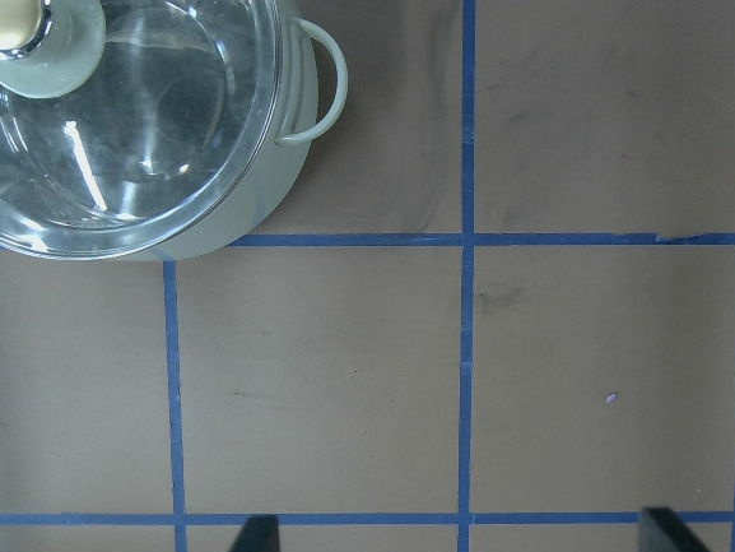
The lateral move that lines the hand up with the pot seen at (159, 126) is 18 cm left.
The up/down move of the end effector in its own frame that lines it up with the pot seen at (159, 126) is 15 cm up.
